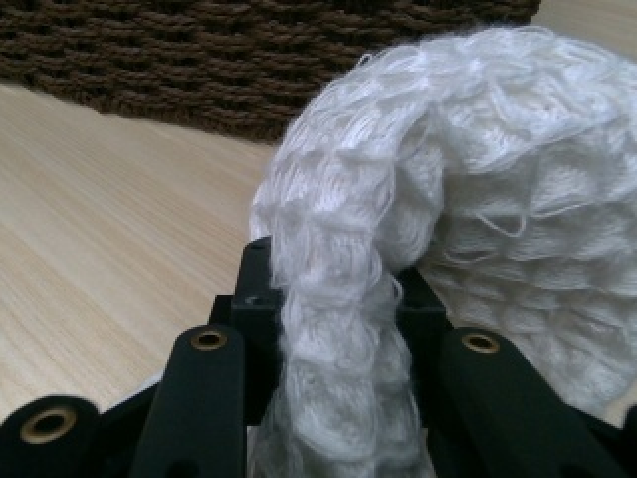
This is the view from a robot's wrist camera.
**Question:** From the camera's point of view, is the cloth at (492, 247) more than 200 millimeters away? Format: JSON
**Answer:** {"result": false}

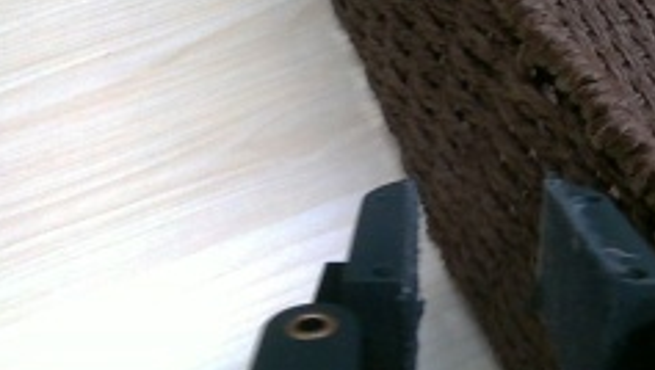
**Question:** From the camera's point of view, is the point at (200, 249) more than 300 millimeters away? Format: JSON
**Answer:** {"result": false}

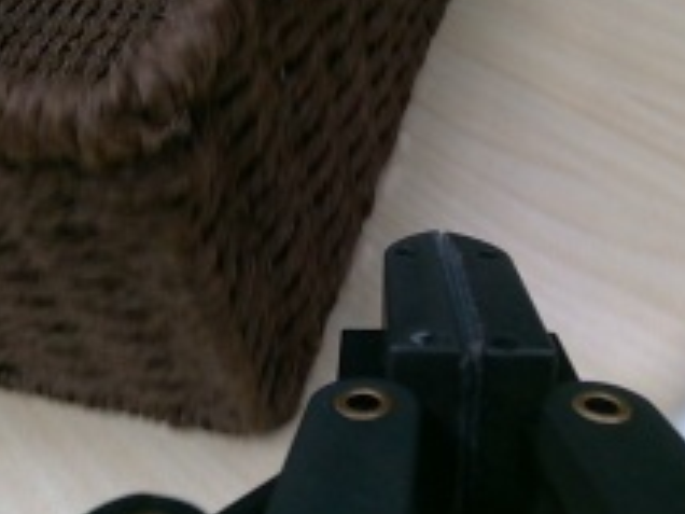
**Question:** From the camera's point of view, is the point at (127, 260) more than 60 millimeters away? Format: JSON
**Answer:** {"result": true}

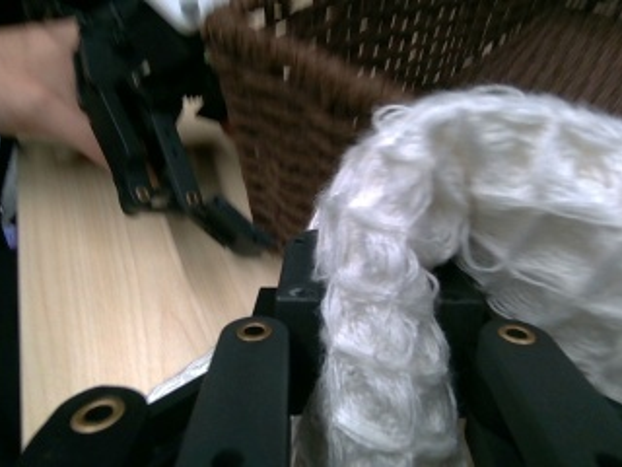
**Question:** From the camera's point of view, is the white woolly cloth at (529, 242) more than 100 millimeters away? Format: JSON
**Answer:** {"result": false}

